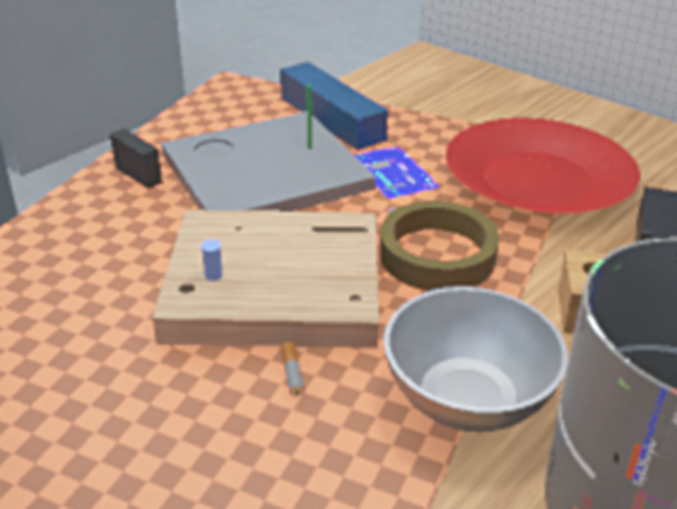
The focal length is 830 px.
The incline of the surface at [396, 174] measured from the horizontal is 0°.
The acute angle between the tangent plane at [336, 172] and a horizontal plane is 1°.
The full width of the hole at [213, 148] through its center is 3.9 centimetres.
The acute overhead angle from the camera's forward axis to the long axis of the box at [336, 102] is 35°.
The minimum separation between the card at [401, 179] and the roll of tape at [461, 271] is 4.6 centimetres.
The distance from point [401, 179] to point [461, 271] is 17.3 centimetres.
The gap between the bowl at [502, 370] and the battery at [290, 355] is 6.0 centimetres.
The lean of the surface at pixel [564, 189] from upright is 90°.
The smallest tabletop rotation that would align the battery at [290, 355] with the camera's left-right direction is 79°.
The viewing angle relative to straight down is 54°.
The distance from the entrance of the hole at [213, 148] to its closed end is 0.4 centimetres.
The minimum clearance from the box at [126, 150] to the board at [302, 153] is 1.5 centimetres.
